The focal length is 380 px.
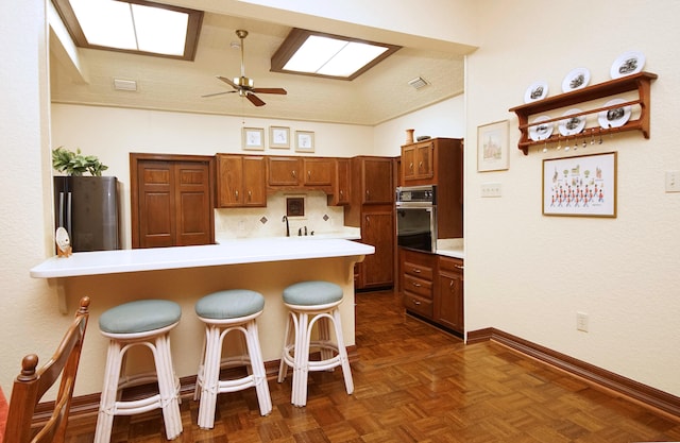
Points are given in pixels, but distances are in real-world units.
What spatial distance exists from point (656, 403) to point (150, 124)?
5488 millimetres

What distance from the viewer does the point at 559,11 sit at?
8.47 ft

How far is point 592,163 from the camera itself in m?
2.41

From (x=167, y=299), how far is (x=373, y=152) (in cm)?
450

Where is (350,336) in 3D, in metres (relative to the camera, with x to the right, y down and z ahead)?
(0.08, 0.88, 2.92)

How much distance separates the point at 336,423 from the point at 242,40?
3654 millimetres

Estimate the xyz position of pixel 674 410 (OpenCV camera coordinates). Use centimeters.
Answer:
(179, 101, 204)

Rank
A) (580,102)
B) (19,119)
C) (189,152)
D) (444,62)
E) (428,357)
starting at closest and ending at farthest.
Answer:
1. (19,119)
2. (580,102)
3. (428,357)
4. (444,62)
5. (189,152)

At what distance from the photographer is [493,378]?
2.54m

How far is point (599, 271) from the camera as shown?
2.39 metres

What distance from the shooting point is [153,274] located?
2357 millimetres

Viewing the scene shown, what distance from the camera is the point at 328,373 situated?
106 inches

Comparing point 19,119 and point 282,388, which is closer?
point 19,119

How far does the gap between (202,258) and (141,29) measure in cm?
268

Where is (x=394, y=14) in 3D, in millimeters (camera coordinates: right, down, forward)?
(412, -1559, 2875)

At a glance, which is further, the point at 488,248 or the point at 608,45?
the point at 488,248

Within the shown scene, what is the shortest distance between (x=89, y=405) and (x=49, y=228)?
104cm

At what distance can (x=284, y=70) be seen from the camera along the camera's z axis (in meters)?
4.62

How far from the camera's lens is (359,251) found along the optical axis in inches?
98.2

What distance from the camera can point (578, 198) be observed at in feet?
8.18

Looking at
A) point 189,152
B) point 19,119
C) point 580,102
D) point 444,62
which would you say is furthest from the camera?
point 189,152

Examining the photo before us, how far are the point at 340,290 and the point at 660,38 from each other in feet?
7.46

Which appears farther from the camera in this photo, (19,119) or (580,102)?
(580,102)
